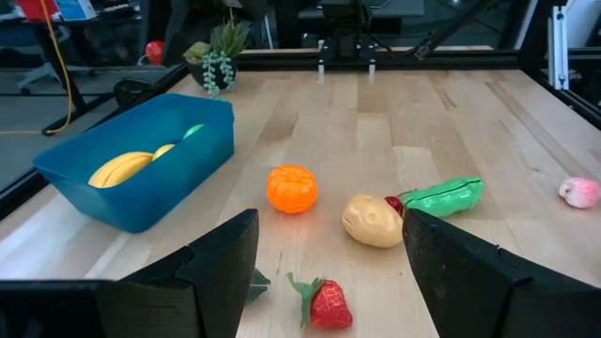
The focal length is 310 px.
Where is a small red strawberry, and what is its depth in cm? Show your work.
Pixel: (329, 314)
Edge pixels: (303, 304), (342, 293)
Size in the image = sqrt((342 - 303)**2 + (304 - 293)**2) = 41 px
Physical size ~ 2.9 cm
Distance from the camera = focal length * physical size / size in the image = 310 * 2.9 / 41 = 21.9 cm
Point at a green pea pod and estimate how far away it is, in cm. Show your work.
Pixel: (449, 197)
Edge pixels: (441, 184), (450, 214)
Size in the image = sqrt((450 - 441)**2 + (214 - 184)**2) = 31 px
Physical size ~ 2.9 cm
Distance from the camera = focal length * physical size / size in the image = 310 * 2.9 / 31 = 29.0 cm
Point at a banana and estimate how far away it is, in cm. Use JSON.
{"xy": [128, 163], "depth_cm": 35.0}
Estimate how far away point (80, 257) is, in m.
0.279
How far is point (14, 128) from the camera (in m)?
2.419
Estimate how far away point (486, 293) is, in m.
0.065
